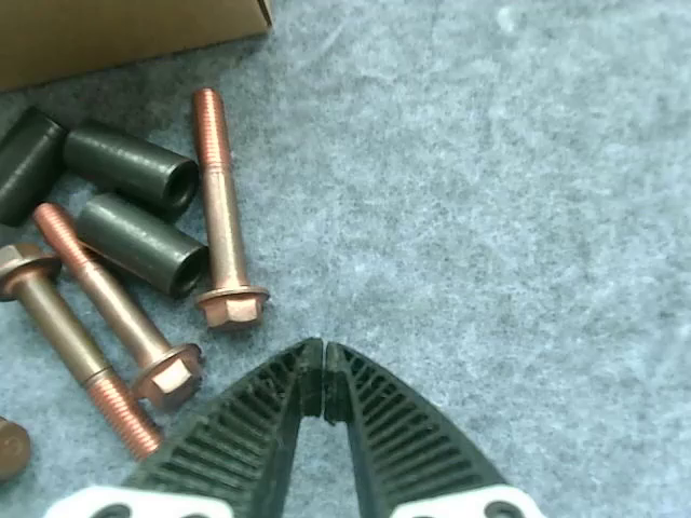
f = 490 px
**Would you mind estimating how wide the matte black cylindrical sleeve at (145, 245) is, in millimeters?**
Somewhere near 16 millimeters.

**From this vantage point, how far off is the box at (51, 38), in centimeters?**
13.9 centimeters.

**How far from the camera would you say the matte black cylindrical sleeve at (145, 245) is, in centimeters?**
It's 13.3 centimeters away.

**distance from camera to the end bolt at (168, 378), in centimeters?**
The end bolt at (168, 378) sits about 12.9 centimeters away.

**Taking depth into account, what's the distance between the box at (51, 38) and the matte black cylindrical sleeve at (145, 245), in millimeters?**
approx 67 millimeters

